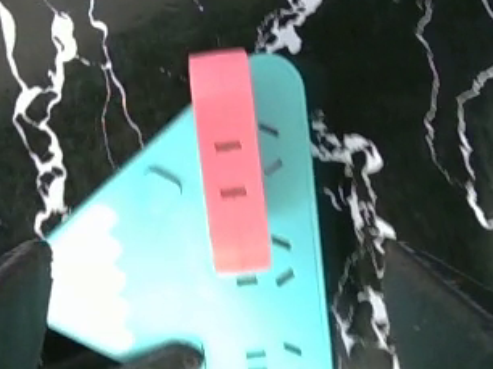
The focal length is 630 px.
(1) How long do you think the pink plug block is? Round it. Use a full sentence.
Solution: From one end to the other, the pink plug block is roughly 6 centimetres.
